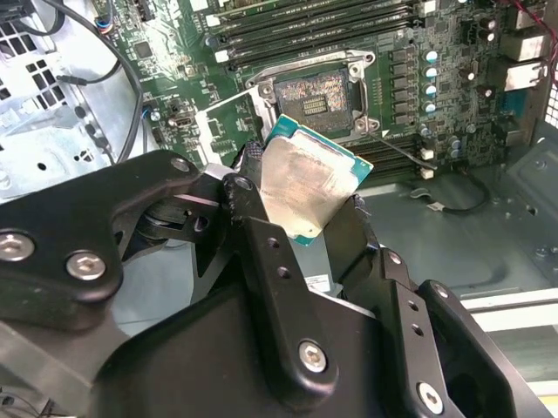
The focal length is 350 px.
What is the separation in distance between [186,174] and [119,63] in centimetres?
22.6

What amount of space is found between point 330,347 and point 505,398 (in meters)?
0.048

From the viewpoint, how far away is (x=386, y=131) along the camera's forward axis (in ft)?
0.985

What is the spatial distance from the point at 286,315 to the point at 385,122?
0.863ft

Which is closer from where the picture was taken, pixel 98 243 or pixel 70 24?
pixel 98 243

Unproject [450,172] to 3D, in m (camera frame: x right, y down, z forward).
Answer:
(0.162, -0.032, 0.323)

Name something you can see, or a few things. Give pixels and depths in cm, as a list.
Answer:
- cpu cover (232, 121): 29.8 cm

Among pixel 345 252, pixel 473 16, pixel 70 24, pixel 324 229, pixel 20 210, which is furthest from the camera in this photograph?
pixel 70 24

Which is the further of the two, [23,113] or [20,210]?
[23,113]

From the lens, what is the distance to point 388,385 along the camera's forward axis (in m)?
0.070

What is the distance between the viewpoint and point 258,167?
0.445 feet

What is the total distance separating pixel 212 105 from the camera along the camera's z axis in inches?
11.41

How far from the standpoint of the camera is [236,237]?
0.299 feet

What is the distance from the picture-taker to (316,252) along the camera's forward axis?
28.2cm

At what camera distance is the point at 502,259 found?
234 millimetres

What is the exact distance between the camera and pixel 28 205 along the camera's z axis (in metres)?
0.066

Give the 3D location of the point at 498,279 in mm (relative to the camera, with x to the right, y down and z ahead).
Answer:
(143, 47, 223)

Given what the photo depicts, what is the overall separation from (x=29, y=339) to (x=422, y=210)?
0.973 ft
